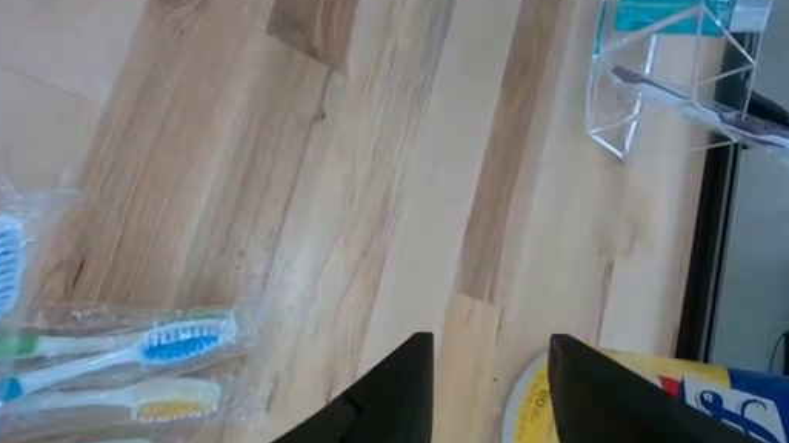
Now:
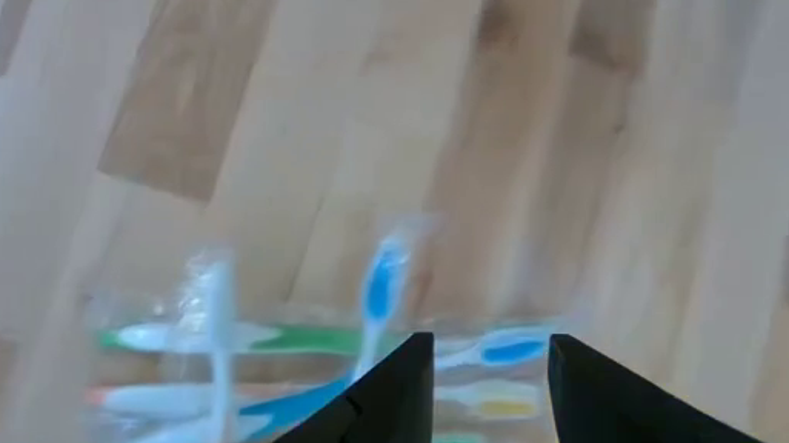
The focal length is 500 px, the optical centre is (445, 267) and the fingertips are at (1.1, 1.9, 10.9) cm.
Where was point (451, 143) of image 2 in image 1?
[116, 107]
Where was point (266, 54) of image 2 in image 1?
out of view
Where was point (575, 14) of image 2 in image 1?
out of view
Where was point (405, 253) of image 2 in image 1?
[24, 236]
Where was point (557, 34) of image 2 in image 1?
[255, 8]
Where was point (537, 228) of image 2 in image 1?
[222, 213]
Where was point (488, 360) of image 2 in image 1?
[151, 357]
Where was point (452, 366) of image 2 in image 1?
[108, 366]
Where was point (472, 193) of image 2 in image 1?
[143, 168]
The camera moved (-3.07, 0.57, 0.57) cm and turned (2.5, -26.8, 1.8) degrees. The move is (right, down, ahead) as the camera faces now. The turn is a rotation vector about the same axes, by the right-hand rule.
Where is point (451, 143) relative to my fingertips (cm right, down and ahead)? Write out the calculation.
Match in image 1: (116, 107)
Lens distortion: small
Without the rotation = (116, 107) rotated by (-2.5, 26.8, -1.8) degrees = (386, 160)
Parallax in x = 386 - 451 = -65 px
Pixels from centre = 386 - 445 = -59 px
Depth = (focal length * move right - pixels from centre * move ahead) / parallax = (500 * (-3.07) - (-59) * 0.57) / (-65) = (-1535 - (-33.63)) / (-65) = -1501.37 / (-65) = 23.1 cm
Right of the camera = (x - centre x) * depth / focal length = (451 - 445) * 23.1 / 500 = 0.3 cm
Down from the camera = (y - centre y) * depth / focal length = (143 - 267) * 23.1 / 500 = -5.7 cm
Offset = (right, down, depth) - fingertips = (0.3, -5.7, 23.1) - (1.1, 1.9, 10.9) = (-0.8, -7.6, 12.2) cm
Is that point where the fingertips would close? no
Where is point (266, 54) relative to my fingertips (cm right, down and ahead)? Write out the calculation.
Match in image 1: out of view, so can't triangulate
Depth by eye ~ 21.4 cm
Right of the camera = (x - centre x) * depth / focal length = (266 - 445) * 21.4 / 500 = -7.7 cm
Down from the camera = (y - centre y) * depth / focal length = (54 - 267) * 21.4 / 500 = -9.1 cm
Offset = (right, down, depth) - fingertips = (-7.7, -9.1, 21.4) - (1.1, 1.9, 10.9) = (-8.8, -11.0, 10.5) cm
Is that point where the fingertips would close? no
